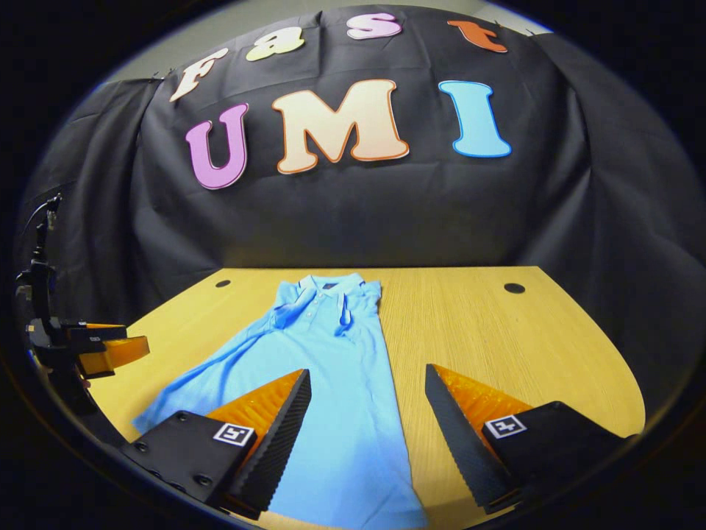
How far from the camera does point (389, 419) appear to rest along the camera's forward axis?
0.728 ft

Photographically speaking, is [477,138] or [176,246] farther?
[176,246]

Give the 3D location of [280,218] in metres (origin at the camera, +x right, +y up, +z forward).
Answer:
(-0.222, 0.162, 0.681)

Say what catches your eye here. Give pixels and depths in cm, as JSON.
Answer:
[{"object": "shirt", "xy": [329, 352], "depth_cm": 36.1}, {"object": "table", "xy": [498, 346], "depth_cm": 31.3}]

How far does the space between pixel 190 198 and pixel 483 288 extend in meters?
0.979

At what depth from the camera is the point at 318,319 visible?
1.508ft

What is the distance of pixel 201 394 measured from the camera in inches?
10.06

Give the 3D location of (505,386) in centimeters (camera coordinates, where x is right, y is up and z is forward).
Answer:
(20.6, -18.7, 22.9)

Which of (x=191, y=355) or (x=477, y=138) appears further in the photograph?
(x=477, y=138)

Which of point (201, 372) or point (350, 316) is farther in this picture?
point (350, 316)

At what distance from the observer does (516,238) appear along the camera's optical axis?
57.5cm

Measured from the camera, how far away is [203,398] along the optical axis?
248 millimetres

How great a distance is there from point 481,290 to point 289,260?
1.918 ft

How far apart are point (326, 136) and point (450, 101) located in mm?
365

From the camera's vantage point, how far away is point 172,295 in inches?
34.49

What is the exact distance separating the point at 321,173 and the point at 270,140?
200 millimetres

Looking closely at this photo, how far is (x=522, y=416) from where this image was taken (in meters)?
0.058

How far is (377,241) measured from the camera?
2.181 feet
